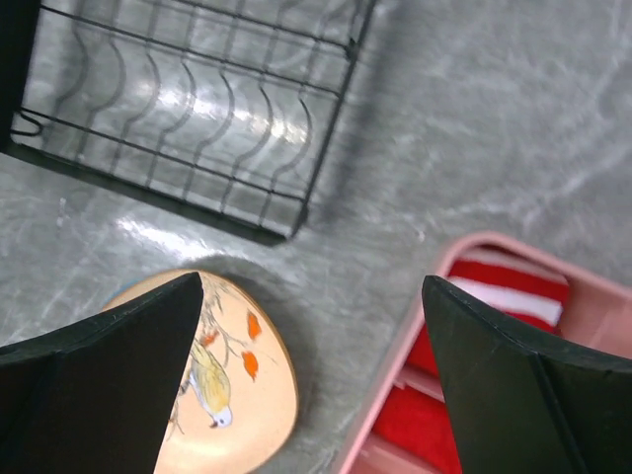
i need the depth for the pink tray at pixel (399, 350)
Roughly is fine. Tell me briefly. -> Looks like 265 millimeters.
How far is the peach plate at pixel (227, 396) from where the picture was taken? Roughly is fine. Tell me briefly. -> Maybe 356 millimeters.
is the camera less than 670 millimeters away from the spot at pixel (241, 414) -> Yep
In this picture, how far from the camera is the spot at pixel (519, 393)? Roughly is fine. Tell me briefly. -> Approximately 75 millimeters.
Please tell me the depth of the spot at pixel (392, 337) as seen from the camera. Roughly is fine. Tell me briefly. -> Around 349 millimeters.
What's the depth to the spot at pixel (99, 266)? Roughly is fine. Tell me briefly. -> Maybe 381 millimeters.
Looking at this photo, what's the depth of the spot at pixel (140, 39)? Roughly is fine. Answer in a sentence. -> I'd say 350 millimeters.
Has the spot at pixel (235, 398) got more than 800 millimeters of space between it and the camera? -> Nope
